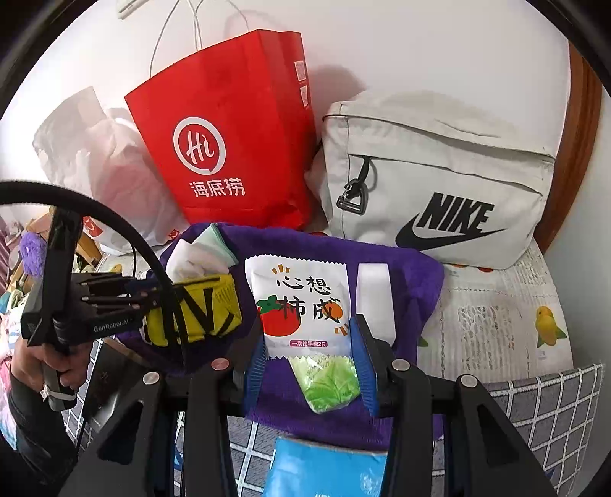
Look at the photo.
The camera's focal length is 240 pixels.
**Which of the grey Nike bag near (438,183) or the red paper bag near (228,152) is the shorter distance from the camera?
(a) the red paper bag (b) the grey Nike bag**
(b)

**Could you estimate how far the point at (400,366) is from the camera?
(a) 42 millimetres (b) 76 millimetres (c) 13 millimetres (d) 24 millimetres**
(b)

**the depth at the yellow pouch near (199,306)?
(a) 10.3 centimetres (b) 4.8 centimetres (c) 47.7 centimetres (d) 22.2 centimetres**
(d)

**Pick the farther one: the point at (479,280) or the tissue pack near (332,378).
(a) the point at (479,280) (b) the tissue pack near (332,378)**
(a)

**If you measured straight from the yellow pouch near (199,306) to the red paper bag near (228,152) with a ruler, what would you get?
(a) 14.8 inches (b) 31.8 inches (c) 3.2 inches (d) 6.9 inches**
(d)

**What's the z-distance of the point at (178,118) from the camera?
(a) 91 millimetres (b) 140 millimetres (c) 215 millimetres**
(c)

